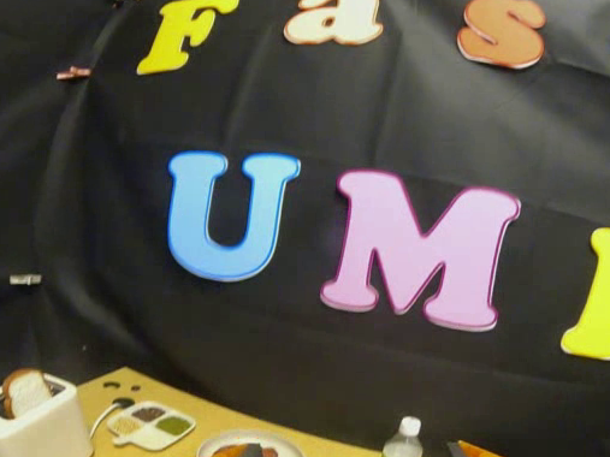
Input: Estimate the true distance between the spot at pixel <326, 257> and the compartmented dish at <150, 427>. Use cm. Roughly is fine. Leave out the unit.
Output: 55
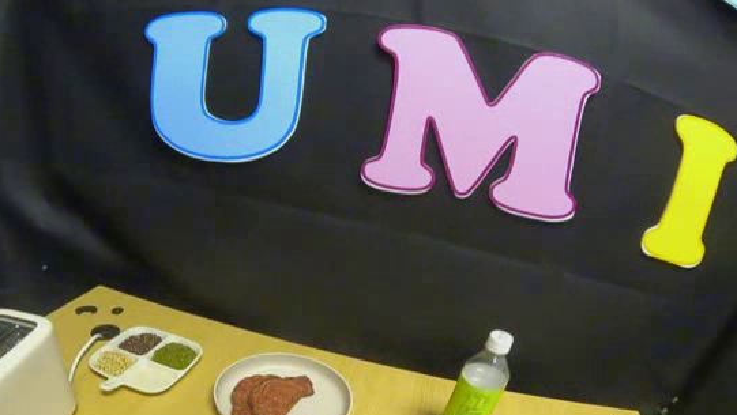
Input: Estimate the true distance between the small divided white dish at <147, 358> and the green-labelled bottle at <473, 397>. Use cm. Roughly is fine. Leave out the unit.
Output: 50
